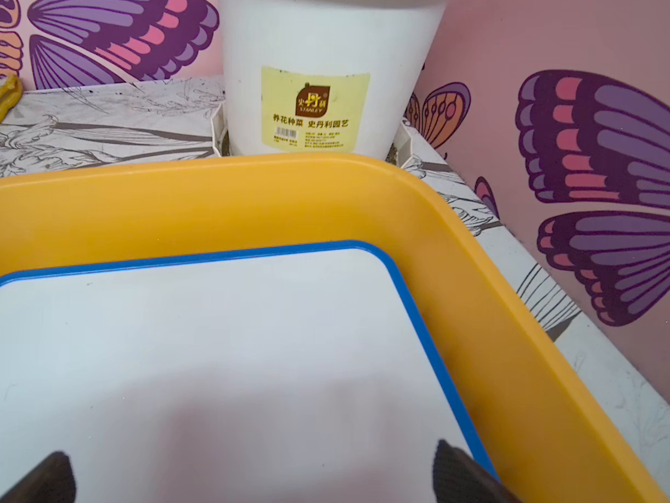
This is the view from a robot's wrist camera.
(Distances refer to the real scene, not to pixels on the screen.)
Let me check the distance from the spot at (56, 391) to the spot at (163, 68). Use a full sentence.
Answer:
The distance of the spot at (56, 391) from the spot at (163, 68) is about 0.347 metres.
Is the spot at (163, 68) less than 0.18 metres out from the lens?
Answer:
no
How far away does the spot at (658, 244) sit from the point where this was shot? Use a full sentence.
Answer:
The spot at (658, 244) is at a depth of 0.281 metres.
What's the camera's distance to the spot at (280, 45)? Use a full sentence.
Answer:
In camera coordinates, the spot at (280, 45) has a depth of 0.205 metres.
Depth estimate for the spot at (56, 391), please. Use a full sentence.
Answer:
The camera sees the spot at (56, 391) at a depth of 0.130 metres.
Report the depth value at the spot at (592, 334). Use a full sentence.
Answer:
From the lens, the spot at (592, 334) is about 0.255 metres away.
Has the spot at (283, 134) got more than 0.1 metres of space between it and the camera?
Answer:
yes
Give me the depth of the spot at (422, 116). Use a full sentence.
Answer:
Measured from the camera, the spot at (422, 116) is 0.460 metres away.
